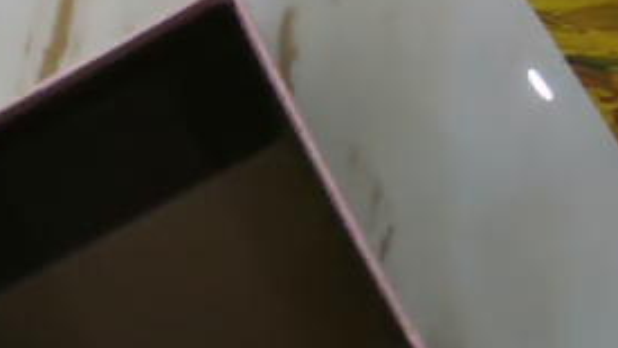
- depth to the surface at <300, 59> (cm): 36.3
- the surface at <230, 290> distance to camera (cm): 35.6
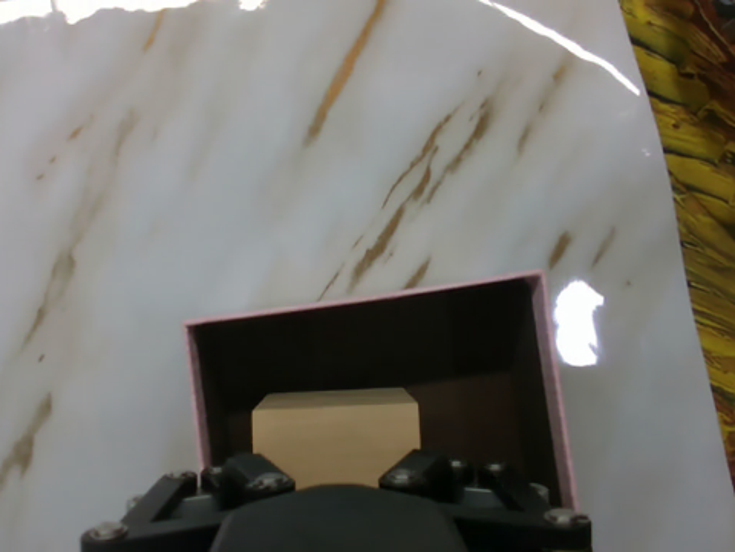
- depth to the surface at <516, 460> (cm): 33.9
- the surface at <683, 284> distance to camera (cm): 35.0
